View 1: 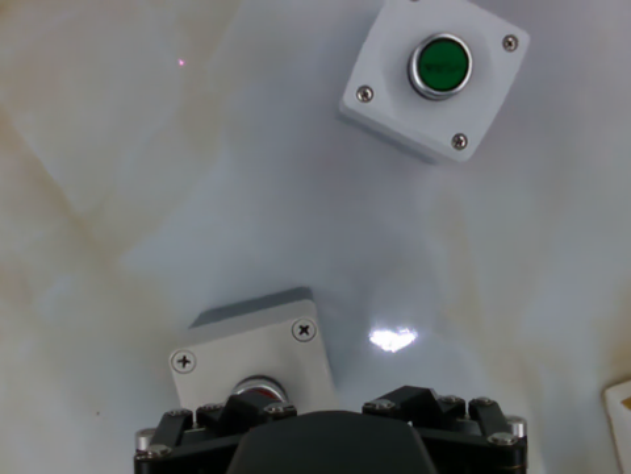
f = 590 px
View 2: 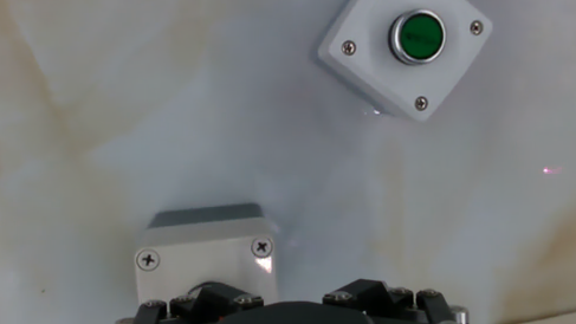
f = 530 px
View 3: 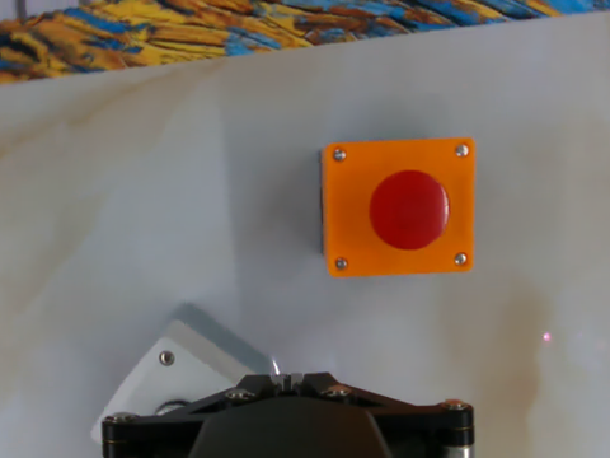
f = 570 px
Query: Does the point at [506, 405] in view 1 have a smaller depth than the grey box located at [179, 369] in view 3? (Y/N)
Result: N
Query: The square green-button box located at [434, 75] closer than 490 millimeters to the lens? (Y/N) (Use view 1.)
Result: Y
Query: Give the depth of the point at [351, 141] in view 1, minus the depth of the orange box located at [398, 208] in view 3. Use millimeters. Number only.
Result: 80
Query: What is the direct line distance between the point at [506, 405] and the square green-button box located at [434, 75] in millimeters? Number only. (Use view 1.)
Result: 228
